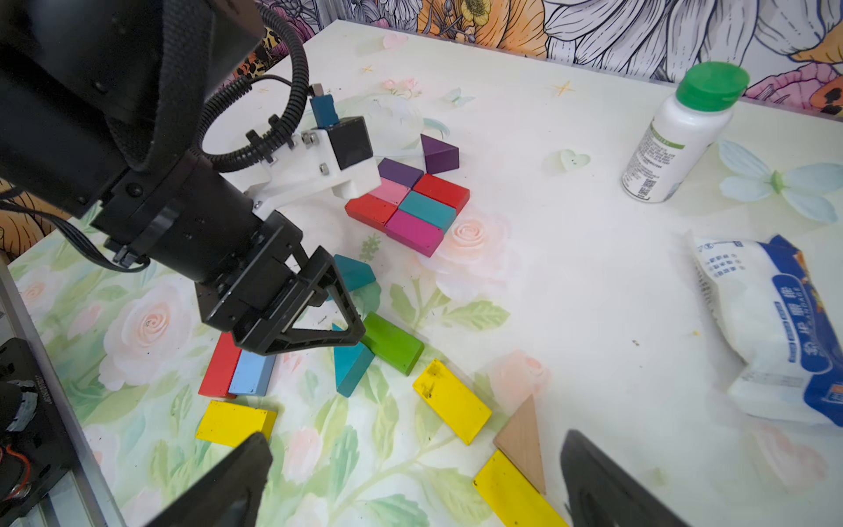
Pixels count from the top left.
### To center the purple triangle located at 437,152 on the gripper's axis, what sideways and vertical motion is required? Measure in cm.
Right 2.6 cm, up 5.3 cm

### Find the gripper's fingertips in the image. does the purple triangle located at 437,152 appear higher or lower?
Higher

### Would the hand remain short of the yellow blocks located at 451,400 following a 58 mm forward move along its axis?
Yes

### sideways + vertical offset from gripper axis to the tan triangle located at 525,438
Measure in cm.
Right 7.5 cm, down 9.5 cm

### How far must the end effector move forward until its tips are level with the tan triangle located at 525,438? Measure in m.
Roughly 0.072 m

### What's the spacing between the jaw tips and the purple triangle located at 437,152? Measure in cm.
Roughly 31.7 cm

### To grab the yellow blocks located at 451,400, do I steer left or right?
Right

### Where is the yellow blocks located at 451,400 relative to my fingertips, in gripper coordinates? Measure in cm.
Right 2.8 cm, down 9.8 cm, forward 10.4 cm

